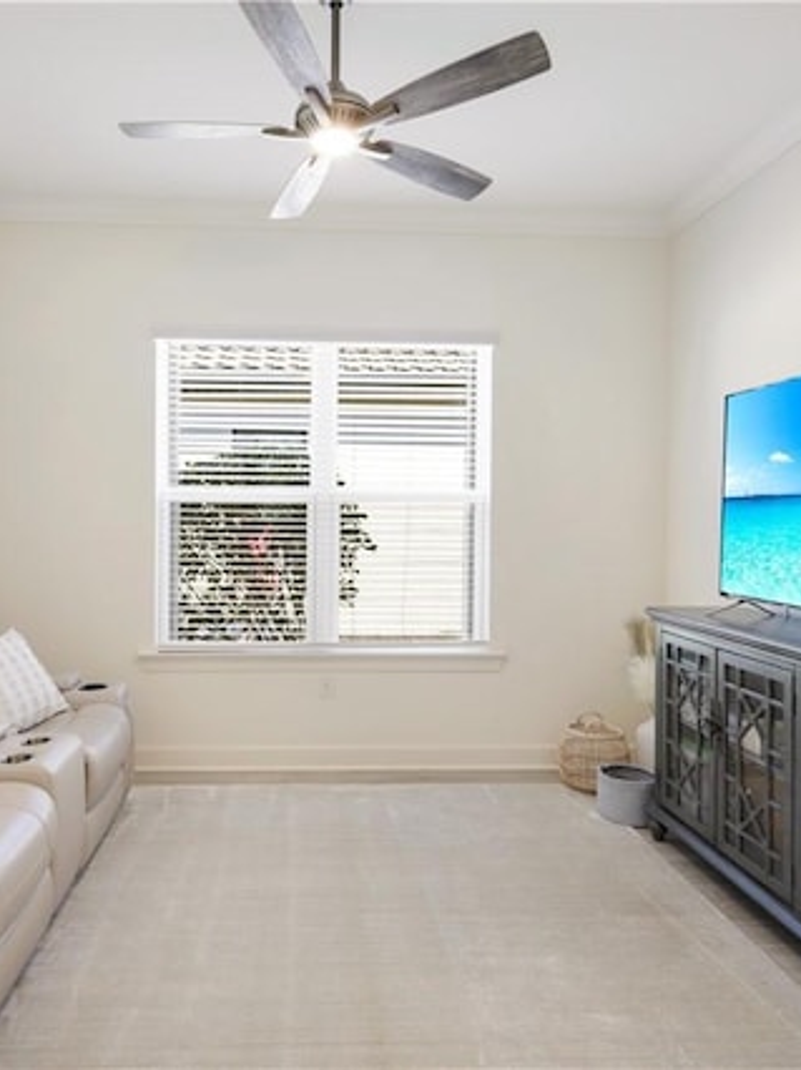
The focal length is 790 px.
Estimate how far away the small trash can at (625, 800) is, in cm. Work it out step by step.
Edge pixels: (625, 764), (625, 826)
True span ≈ 27.7 cm
Span in pixels = 826 - 764 = 62 px
Distance = focal length * true span / span in pixels = 790 * 27.7 / 62 = 353.0 cm
